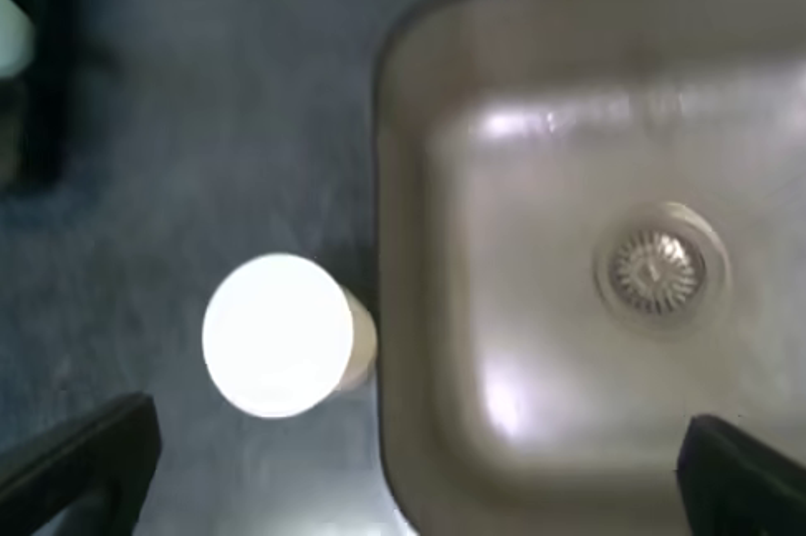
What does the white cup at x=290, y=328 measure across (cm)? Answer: 7.3 centimetres.
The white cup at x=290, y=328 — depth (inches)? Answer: 9.9 inches.
